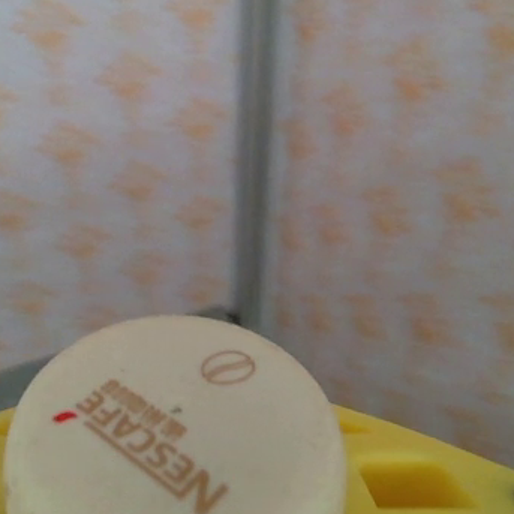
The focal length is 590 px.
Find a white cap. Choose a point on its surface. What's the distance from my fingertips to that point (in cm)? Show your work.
Where the fingertips would meet: at (180, 425), depth ≈ 9.3 cm
White cap: at (174, 442), depth ≈ 6.1 cm
Ahead = object depth - fingertip depth = 6.1 - 9.3 = -3.2 cm
Right of the fingertips ≈ -0.1 cm
Down from the fingertips ≈ -1.0 cm
Straight-line distance = √(ahead² + right² + down²) = √((-3.2)² + (-0.1)² + (-1.0)²) = 3.4 cm
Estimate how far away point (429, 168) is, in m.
0.427
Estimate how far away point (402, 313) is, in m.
0.499
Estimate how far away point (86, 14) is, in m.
0.535
